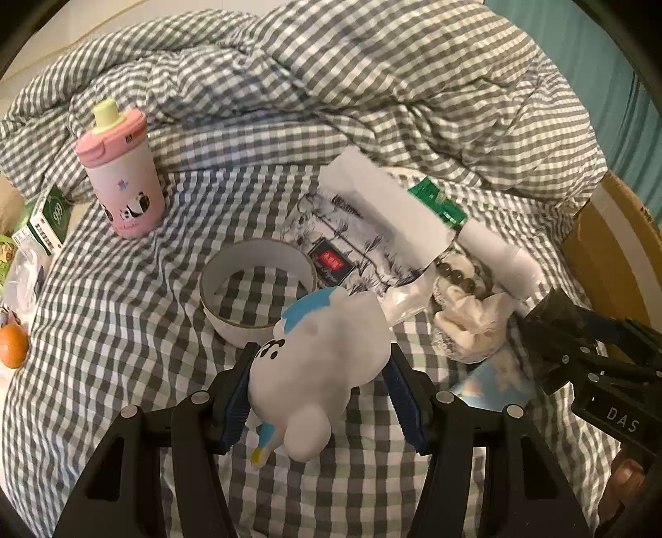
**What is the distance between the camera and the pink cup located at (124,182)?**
About 18.3 centimeters

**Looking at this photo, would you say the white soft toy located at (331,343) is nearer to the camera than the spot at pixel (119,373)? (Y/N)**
Y

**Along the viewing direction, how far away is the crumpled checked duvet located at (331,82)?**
About 21.4 centimeters

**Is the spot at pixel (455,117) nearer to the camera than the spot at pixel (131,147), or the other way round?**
The spot at pixel (131,147)

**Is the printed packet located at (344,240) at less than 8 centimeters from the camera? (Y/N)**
N

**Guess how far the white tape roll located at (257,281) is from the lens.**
About 19.8 centimeters

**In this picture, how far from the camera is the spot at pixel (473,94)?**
About 21.2 centimeters

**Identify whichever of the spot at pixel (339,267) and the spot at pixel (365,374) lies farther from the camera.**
The spot at pixel (339,267)

